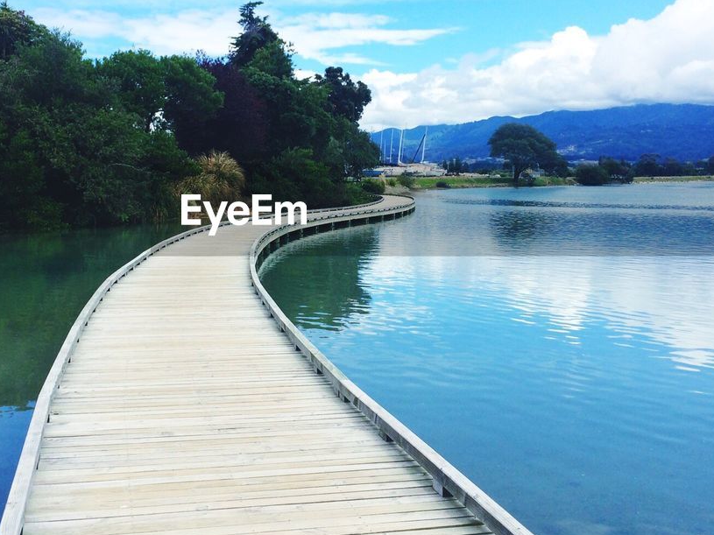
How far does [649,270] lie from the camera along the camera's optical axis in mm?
18807

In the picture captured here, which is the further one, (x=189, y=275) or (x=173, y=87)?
(x=173, y=87)

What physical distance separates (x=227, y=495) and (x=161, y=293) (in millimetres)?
7562

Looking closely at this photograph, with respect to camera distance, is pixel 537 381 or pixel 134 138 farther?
pixel 134 138

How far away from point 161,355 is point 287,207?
79.5ft

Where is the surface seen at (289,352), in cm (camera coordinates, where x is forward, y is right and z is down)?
(828, -70, 87)

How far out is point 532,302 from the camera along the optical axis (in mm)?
14207

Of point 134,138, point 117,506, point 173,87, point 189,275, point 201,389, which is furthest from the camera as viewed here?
point 173,87

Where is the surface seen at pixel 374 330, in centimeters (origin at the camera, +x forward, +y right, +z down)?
(1180, 25, 91)

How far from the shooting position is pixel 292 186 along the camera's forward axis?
36256mm

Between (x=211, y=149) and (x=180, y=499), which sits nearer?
(x=180, y=499)

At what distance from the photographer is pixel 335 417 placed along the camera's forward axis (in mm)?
6146

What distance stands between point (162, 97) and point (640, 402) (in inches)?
1069

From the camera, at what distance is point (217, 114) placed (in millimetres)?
35171

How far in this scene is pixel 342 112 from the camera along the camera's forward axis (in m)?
59.0

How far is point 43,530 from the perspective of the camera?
4.12m

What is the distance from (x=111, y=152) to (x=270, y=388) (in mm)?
20986

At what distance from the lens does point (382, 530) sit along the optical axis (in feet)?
13.9

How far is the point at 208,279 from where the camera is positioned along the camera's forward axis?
13422 millimetres

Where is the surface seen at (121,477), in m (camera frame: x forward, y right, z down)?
(4.89, -1.44, 1.27)

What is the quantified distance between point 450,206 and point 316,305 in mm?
35002

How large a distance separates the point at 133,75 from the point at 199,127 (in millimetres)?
4653

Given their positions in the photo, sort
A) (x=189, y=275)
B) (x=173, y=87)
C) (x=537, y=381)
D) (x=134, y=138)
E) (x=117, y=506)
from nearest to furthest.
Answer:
1. (x=117, y=506)
2. (x=537, y=381)
3. (x=189, y=275)
4. (x=134, y=138)
5. (x=173, y=87)
